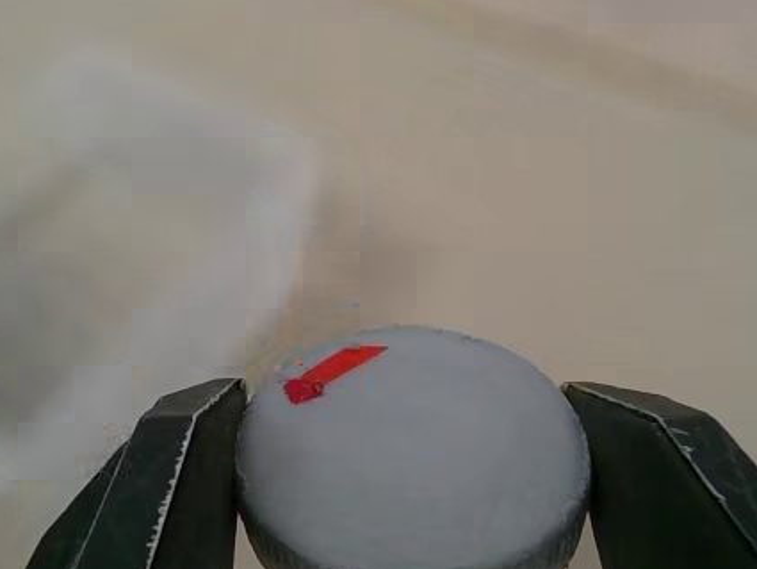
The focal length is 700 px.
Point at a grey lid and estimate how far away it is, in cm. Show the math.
Location: (414, 471)
Edge pixels: (237, 479), (590, 479)
Apparent size = 590 − 237 = 353 px
Real size ≈ 4.4 cm
Depth = focal length × real size / apparent size = 700 × 4.4 / 353 = 8.7 cm
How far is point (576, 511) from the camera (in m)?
0.083
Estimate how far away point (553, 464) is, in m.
0.086
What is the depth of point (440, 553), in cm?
7.6
